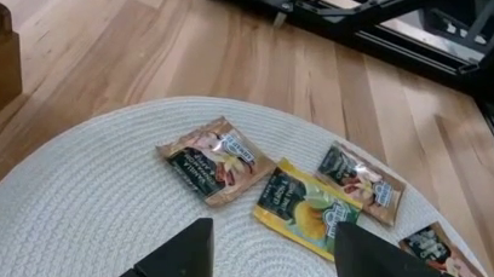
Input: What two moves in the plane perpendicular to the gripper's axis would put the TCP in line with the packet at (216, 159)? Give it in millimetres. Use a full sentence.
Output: In the gripper frame, pointing the fingers straight at the packet at (216, 159) calls for a shift of 35 millimetres left and 37 millimetres down.
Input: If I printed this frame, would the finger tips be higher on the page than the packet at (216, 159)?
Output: No.
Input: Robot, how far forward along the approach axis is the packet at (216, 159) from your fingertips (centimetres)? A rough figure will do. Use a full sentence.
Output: To be level with the packet at (216, 159), the gripper must still advance 19 centimetres.
